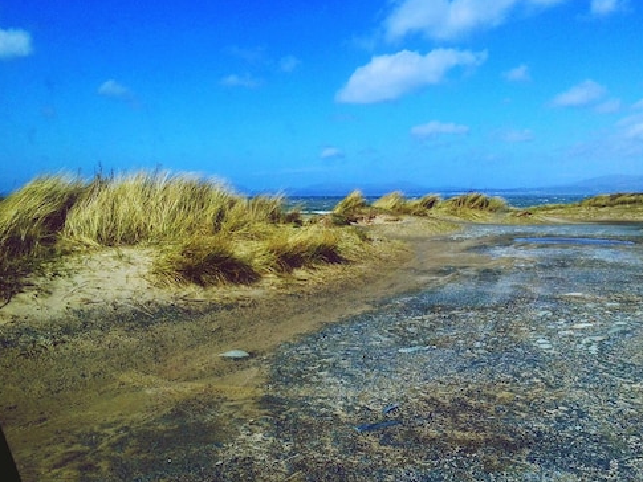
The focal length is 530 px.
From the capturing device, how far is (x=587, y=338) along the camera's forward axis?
3.98 metres

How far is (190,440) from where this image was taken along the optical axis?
8.39ft

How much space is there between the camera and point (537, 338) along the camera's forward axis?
4037 millimetres

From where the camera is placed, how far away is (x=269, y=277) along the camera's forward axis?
6834mm

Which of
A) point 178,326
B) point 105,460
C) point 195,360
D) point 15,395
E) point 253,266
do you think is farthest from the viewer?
point 253,266

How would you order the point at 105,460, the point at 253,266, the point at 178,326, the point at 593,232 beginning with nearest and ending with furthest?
1. the point at 105,460
2. the point at 178,326
3. the point at 253,266
4. the point at 593,232

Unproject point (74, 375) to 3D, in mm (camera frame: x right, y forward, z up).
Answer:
(-1621, 3595, -890)

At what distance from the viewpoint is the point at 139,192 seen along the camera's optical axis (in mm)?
8338

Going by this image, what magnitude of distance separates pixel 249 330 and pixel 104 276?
2002 mm

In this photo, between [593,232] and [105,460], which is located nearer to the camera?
[105,460]

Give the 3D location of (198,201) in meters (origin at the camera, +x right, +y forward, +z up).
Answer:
(-2.16, 9.50, 0.69)

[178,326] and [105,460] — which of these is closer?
[105,460]

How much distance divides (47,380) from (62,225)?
397 cm

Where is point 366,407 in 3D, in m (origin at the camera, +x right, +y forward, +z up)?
(0.25, 2.87, -0.91)

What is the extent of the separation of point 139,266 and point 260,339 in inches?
94.7

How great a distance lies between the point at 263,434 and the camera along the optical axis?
259 cm

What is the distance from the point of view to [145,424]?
2.76 m

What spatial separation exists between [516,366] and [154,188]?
7.08m

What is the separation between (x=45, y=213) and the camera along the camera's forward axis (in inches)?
266

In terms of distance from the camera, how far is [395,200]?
1974cm

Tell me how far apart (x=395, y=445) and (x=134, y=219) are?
6.10 meters

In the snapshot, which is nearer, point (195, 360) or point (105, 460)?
point (105, 460)

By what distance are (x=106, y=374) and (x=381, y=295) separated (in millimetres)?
3407
